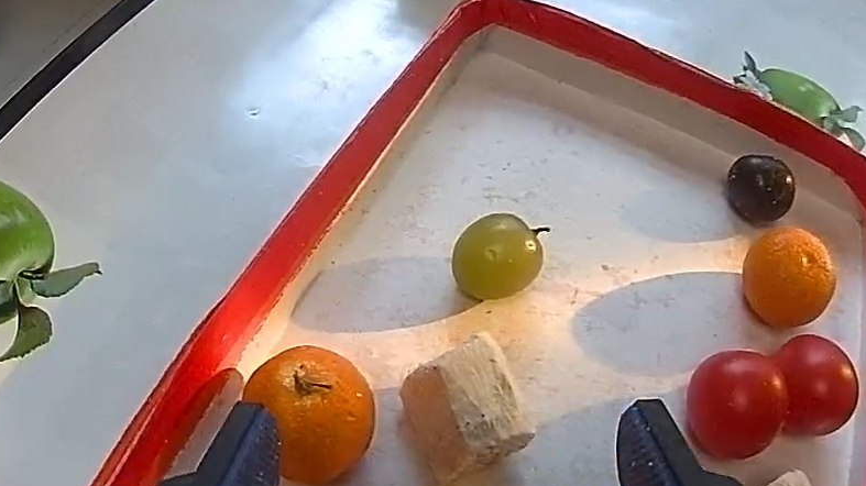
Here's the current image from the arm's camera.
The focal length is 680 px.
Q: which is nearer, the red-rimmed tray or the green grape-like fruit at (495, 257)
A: green grape-like fruit
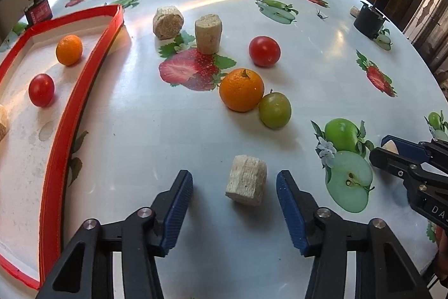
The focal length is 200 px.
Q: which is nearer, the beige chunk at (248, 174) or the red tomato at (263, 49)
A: beige chunk
